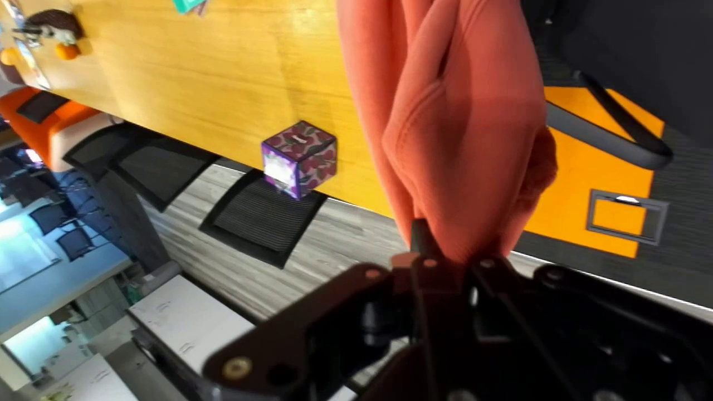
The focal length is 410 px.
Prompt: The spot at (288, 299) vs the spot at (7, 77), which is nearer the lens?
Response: the spot at (7, 77)

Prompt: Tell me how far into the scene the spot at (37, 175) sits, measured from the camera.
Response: 4.98 meters

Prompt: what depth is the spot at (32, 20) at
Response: 1.43 meters

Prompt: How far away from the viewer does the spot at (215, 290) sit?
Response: 4.71 meters

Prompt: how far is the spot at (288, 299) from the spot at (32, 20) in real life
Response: 2.62 meters

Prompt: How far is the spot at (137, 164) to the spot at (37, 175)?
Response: 4.43 meters

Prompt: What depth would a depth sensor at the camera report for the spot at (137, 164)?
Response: 1.72 meters

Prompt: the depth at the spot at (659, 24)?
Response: 0.65 meters

